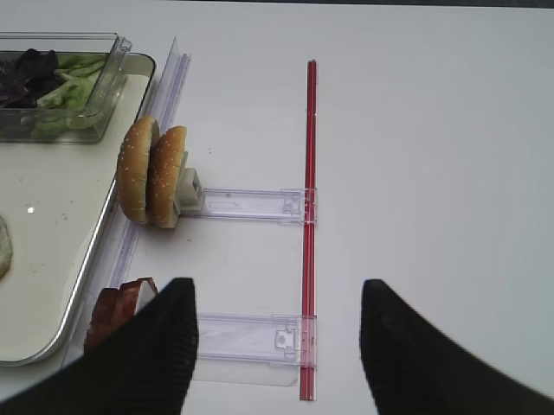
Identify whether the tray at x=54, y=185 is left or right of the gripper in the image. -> I'd say left.
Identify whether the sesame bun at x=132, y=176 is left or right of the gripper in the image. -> I'd say left.
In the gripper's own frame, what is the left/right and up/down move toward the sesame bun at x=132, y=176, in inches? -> Move 4.4 inches left and 1.3 inches down.
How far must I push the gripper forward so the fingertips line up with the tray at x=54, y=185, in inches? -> Around 11.8 inches forward.
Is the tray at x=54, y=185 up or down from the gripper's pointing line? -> You'd move down.
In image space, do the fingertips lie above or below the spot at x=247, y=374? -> The fingertips appear above the spot at x=247, y=374 in the image.
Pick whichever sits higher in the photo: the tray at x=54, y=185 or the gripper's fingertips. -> The tray at x=54, y=185 is higher in the photo.
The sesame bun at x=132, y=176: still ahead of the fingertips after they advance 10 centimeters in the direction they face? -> Yep.
